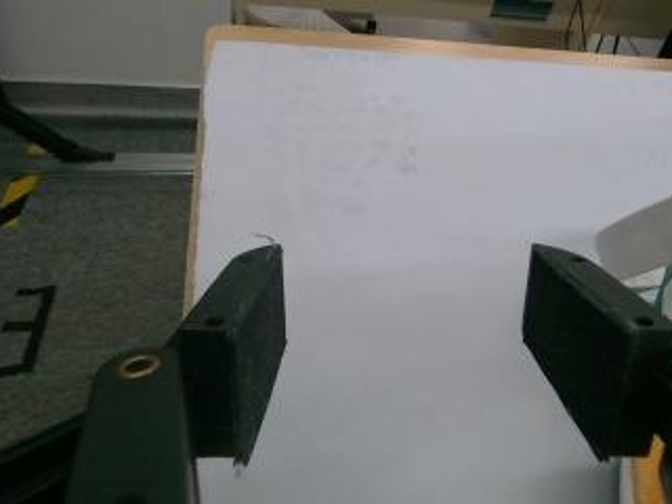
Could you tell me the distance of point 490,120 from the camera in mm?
343

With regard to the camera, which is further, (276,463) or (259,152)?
(259,152)

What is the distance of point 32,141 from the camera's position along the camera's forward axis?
120.5 cm

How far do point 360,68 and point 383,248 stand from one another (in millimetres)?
221

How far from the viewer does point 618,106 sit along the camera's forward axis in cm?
39.1

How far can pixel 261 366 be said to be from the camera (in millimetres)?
84

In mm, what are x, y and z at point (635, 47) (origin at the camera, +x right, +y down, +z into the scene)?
(1193, -817, 1742)

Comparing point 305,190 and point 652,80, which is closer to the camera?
point 305,190

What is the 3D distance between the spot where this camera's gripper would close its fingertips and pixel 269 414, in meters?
0.082

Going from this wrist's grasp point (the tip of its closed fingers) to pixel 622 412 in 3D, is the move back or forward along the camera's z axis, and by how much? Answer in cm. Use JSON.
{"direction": "back", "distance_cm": 4.2}

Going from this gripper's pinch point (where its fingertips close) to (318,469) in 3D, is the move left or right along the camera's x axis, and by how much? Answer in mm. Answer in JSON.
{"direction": "left", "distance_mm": 21}

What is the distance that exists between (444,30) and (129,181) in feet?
5.202

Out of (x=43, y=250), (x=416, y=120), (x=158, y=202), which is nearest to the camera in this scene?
(x=416, y=120)

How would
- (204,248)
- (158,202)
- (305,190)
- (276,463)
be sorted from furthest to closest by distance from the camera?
(158,202), (305,190), (204,248), (276,463)

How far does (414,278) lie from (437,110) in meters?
0.183

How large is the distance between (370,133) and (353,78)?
0.085m

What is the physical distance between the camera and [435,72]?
0.398 metres

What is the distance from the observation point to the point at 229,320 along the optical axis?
73 mm

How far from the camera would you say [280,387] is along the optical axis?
0.564ft

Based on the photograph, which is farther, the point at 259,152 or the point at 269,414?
the point at 259,152

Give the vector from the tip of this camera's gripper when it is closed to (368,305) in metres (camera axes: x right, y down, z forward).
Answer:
(-0.001, 0.016, 0.090)

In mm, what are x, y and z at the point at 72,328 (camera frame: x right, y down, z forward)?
(-521, 152, 927)

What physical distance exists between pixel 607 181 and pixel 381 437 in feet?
0.805

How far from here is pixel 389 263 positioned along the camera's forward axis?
224mm

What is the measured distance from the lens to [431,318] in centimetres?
20.1

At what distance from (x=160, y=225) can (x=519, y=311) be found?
1.085 meters

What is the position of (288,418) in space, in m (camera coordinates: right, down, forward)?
(-0.017, 0.059, 0.163)
